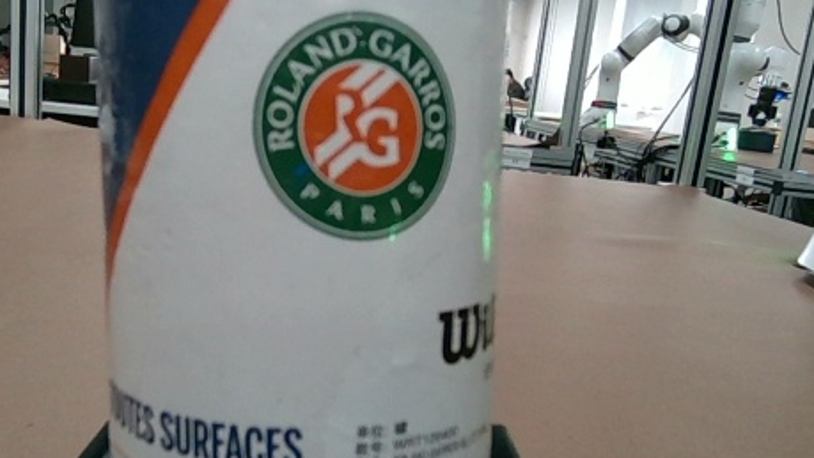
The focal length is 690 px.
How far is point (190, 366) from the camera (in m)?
0.10
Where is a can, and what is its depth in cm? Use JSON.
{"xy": [311, 226], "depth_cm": 10.1}
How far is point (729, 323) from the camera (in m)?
0.46
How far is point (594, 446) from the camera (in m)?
0.28
